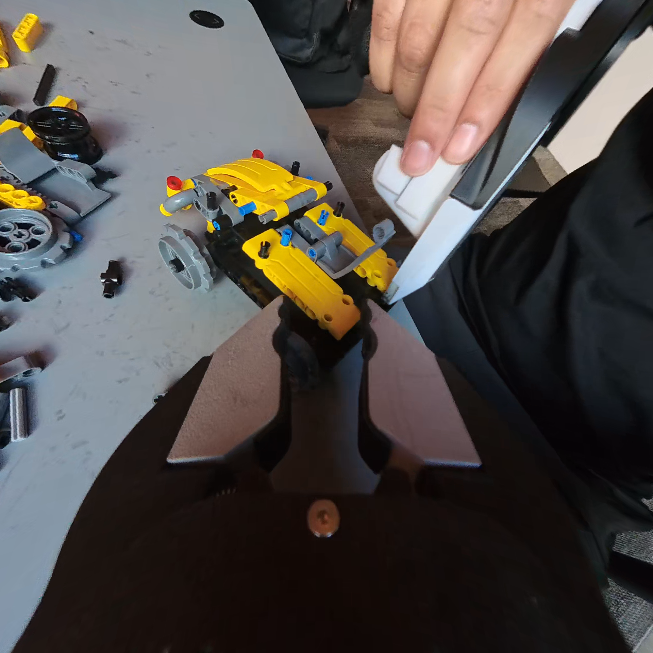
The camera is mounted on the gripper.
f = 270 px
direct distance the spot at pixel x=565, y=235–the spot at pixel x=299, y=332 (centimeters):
26.8
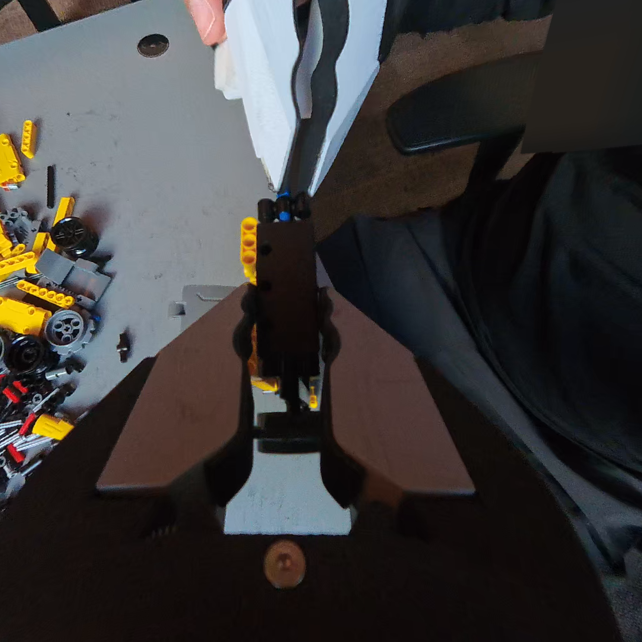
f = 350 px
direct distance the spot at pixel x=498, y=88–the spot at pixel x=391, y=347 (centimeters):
44.5
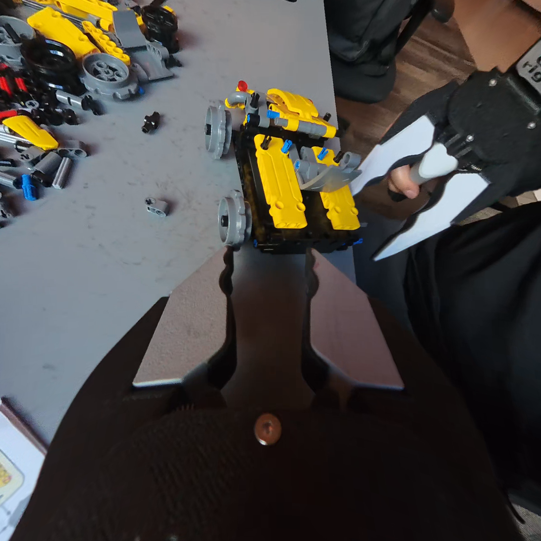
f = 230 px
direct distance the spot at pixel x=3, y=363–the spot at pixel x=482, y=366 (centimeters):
36.3
